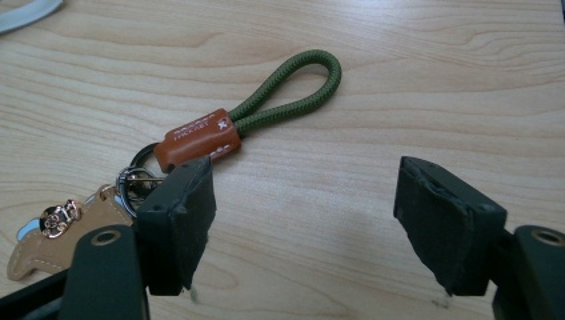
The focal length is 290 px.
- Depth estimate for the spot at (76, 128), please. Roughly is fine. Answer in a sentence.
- The depth of the spot at (76, 128) is 0.16 m.
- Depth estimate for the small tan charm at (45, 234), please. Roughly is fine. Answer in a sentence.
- The depth of the small tan charm at (45, 234) is 0.13 m.
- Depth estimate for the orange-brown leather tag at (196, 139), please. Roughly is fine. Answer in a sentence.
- The depth of the orange-brown leather tag at (196, 139) is 0.14 m.
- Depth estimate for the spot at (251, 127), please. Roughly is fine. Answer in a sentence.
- The depth of the spot at (251, 127) is 0.14 m.
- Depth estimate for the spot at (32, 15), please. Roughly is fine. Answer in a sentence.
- The depth of the spot at (32, 15) is 0.18 m.
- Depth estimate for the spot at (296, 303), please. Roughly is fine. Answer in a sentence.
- The depth of the spot at (296, 303) is 0.12 m.
